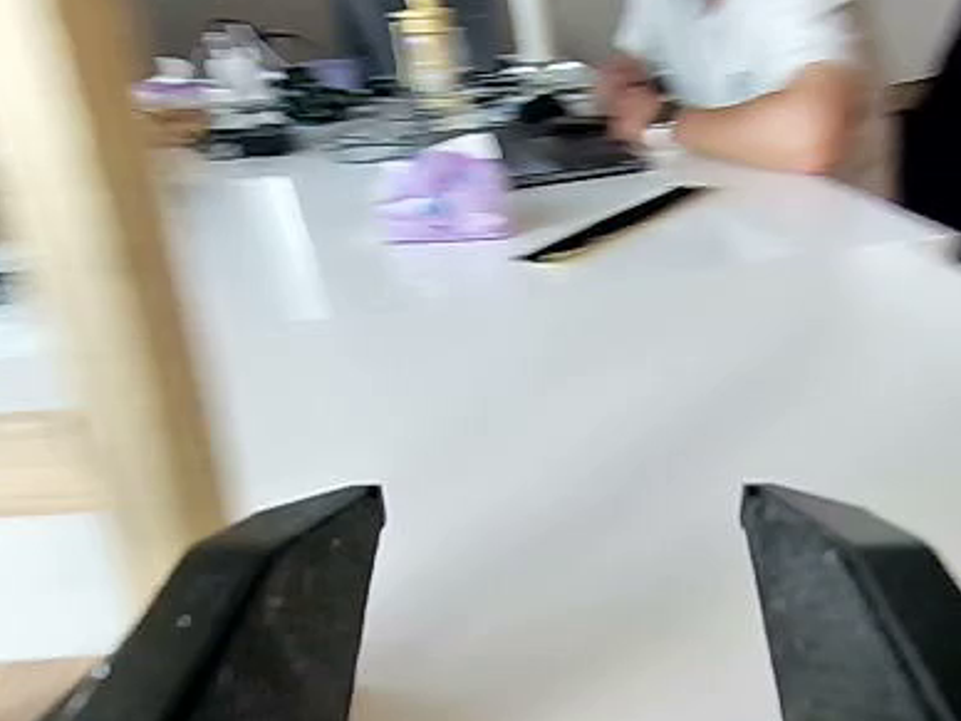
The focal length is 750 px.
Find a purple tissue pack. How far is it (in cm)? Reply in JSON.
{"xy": [444, 194], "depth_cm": 68.7}
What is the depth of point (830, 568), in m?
0.074
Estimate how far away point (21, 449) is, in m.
0.170
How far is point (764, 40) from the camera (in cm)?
90.6
